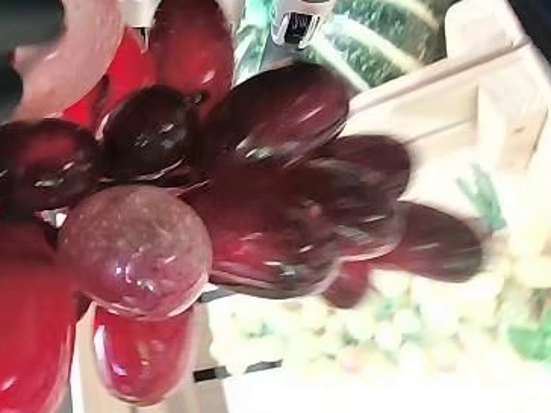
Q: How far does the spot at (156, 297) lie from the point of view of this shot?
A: 8.3 centimetres
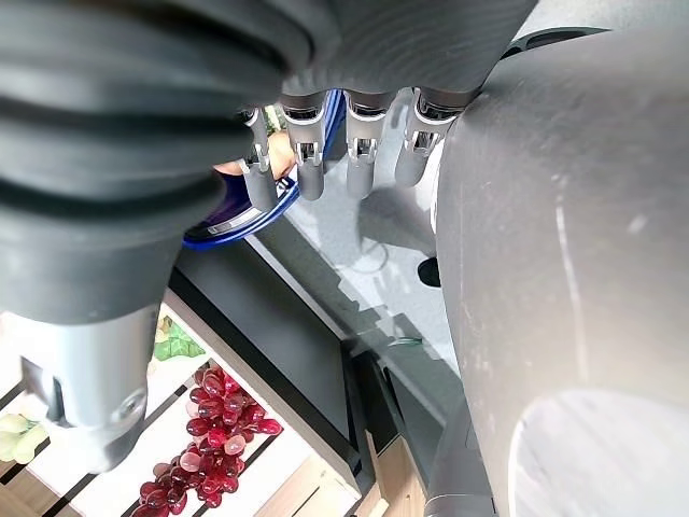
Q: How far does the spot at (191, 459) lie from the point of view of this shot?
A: 51.3 centimetres
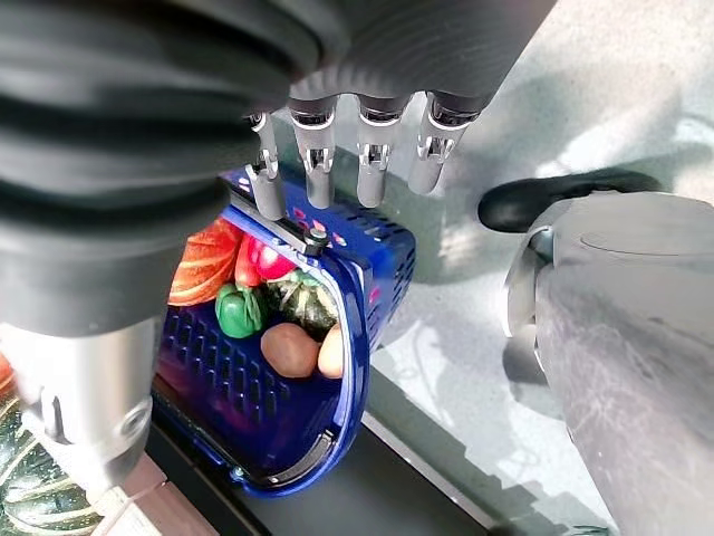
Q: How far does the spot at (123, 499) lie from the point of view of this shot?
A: 35.9 centimetres
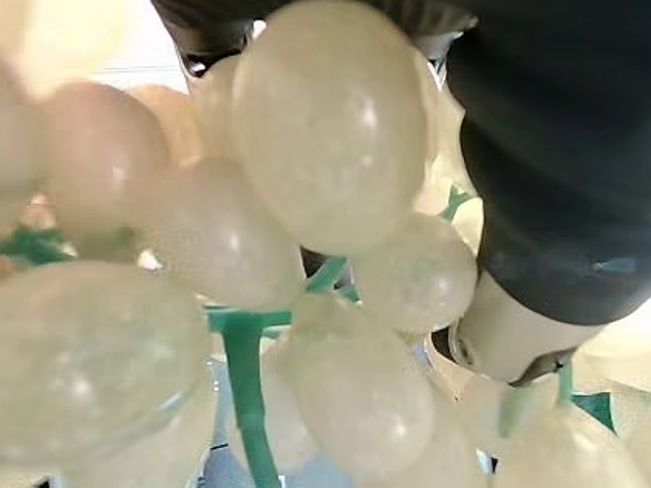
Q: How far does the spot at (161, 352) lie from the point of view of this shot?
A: 7.8 centimetres
